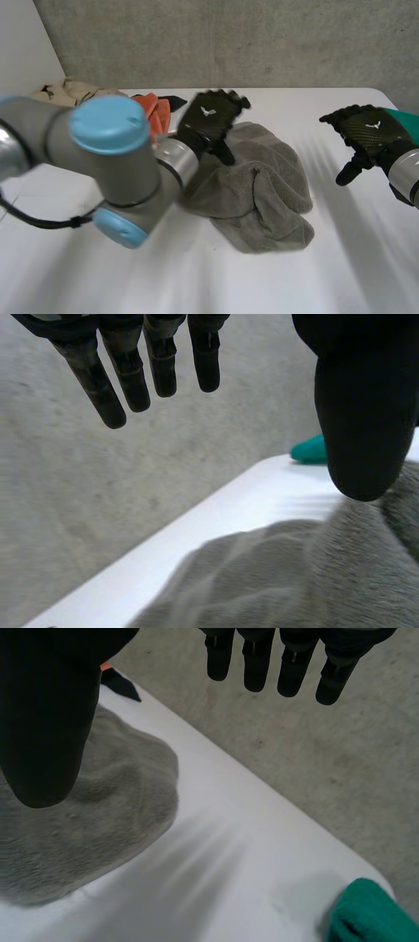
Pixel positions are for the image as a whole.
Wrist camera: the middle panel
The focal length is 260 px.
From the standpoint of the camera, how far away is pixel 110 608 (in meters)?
0.407

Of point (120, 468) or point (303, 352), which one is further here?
point (303, 352)

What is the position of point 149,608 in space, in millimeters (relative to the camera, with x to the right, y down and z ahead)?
(-76, 172, 322)

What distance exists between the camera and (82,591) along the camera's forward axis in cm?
52.2

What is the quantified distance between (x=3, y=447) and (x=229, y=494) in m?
0.514

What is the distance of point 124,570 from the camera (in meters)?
0.527

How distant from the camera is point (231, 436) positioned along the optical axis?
86.3 centimetres

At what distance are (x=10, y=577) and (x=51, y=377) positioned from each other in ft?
1.363

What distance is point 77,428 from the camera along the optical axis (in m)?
0.584

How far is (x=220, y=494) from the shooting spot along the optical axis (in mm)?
746

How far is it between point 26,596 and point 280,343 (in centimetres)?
116.0

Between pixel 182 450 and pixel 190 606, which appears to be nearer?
pixel 190 606

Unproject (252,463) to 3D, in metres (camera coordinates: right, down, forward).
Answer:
(0.151, -0.028, 0.908)

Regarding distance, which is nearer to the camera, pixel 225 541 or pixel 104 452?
pixel 225 541

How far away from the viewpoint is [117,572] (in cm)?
53.8

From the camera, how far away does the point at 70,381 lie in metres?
0.585

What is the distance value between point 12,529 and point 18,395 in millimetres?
268
